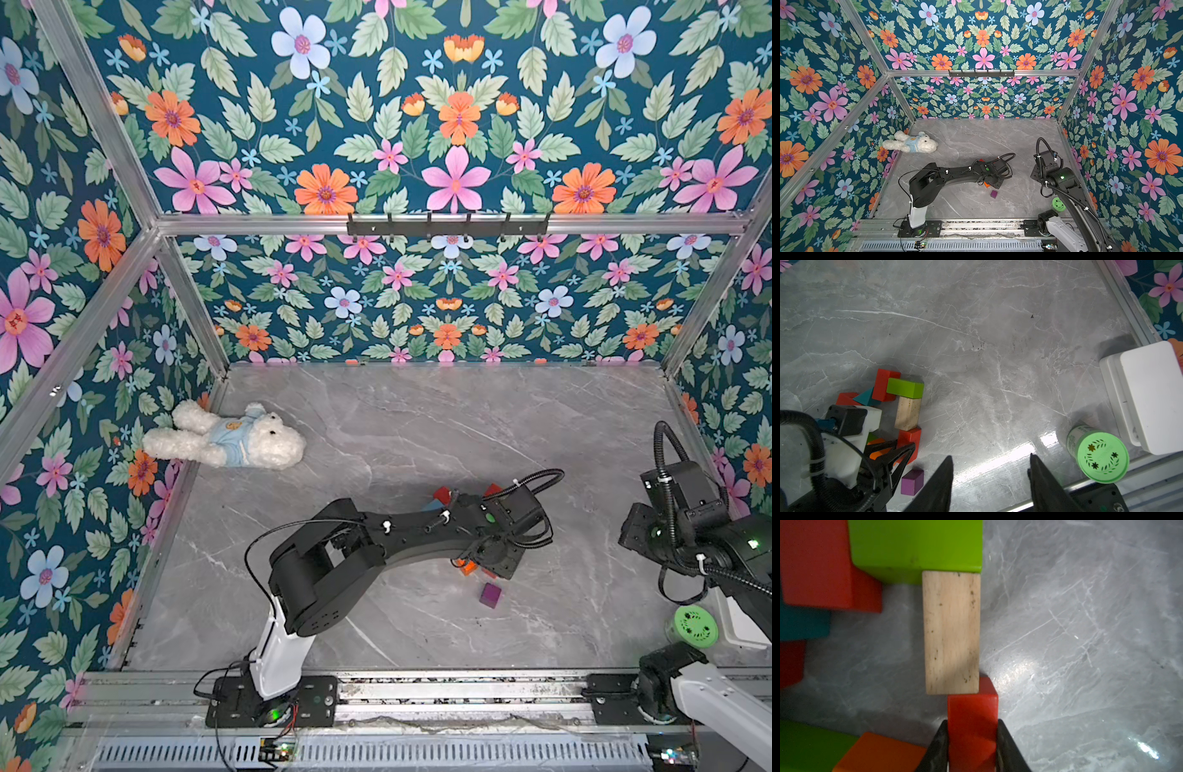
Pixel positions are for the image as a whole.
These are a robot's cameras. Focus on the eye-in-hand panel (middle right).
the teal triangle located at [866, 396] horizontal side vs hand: left
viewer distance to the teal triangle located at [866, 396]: 29.3 centimeters
